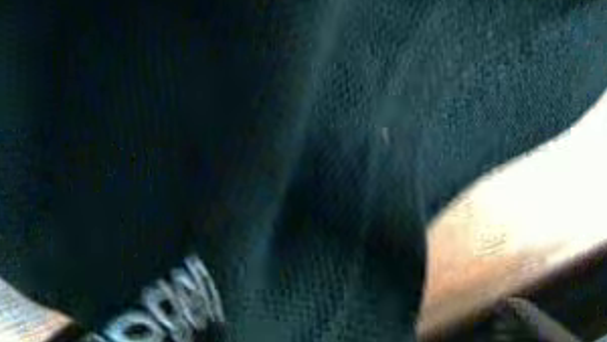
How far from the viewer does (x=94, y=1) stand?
6.2 cm

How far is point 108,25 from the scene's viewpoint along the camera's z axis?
0.063 metres

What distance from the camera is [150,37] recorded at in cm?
6.3

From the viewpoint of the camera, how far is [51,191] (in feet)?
0.243

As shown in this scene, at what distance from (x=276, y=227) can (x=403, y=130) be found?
0.024 meters

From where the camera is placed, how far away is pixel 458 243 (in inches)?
5.66

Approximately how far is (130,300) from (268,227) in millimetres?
20

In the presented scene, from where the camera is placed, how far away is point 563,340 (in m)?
0.079

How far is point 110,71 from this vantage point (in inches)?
2.58

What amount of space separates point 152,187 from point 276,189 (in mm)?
13

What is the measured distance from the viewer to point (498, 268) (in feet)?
0.533

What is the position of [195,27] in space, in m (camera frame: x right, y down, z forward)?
(-0.010, -0.014, 0.061)

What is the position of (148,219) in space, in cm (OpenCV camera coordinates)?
(-1.7, 0.5, 7.2)

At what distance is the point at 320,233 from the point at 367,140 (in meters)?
0.012

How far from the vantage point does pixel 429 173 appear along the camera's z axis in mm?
103

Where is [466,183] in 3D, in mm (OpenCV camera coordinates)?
(27, 2, 111)

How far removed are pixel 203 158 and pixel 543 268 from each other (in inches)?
5.24

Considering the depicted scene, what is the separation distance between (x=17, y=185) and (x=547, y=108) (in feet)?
0.254
